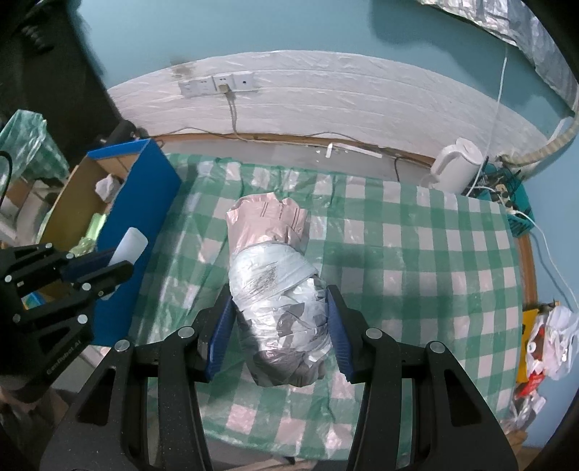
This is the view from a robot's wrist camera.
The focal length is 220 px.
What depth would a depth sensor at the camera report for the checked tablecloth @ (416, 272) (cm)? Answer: 27.3
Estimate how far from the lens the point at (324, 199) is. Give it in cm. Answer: 32.2
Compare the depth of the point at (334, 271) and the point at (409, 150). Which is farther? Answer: point at (409, 150)
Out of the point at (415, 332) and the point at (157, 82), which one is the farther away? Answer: point at (157, 82)
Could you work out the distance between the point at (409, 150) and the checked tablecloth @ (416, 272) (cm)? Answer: 72.0
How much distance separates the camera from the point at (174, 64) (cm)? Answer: 61.8
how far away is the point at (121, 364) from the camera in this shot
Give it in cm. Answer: 5.2
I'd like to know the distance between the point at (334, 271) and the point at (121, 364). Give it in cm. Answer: 26.7
